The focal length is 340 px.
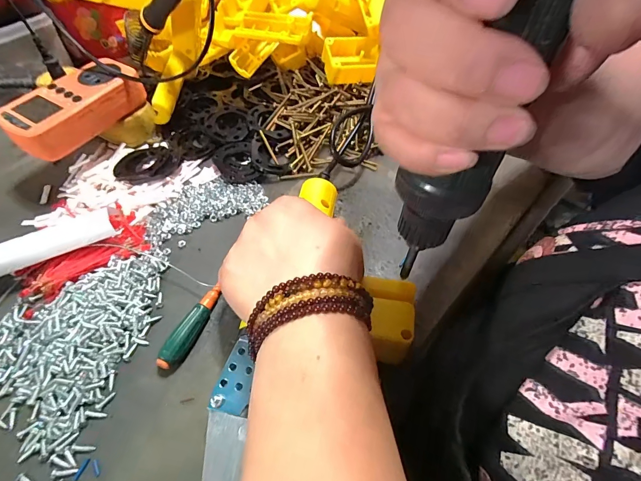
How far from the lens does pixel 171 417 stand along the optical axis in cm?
22.8

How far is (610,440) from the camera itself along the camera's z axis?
0.489 ft

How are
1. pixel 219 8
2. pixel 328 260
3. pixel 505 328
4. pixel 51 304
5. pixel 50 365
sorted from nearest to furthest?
pixel 328 260 → pixel 505 328 → pixel 50 365 → pixel 51 304 → pixel 219 8

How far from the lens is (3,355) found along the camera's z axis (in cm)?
25.1

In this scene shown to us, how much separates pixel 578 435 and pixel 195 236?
30.2 cm

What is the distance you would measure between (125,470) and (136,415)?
0.105 ft

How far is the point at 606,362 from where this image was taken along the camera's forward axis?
17.3 cm

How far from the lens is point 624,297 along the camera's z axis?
176mm

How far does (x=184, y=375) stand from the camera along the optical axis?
0.796 feet

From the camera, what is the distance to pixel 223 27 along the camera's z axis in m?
0.454

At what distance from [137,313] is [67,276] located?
72mm

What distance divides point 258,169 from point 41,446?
0.275 m

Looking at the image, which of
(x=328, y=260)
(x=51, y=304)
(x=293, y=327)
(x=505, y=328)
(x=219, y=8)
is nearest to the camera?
(x=293, y=327)

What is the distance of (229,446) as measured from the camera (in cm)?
19.5

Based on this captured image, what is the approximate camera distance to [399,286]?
22.3 cm

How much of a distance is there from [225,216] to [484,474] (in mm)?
278

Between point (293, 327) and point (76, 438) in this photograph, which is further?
point (76, 438)

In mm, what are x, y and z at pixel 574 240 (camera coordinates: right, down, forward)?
(167, 0, 223)

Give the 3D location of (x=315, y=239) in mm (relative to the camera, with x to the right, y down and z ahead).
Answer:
(-3, 0, 196)

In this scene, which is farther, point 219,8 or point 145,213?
point 219,8

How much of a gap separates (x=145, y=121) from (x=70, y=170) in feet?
0.326

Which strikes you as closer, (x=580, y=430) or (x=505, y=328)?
(x=580, y=430)

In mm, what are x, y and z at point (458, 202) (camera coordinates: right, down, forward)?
(61, -16, 150)
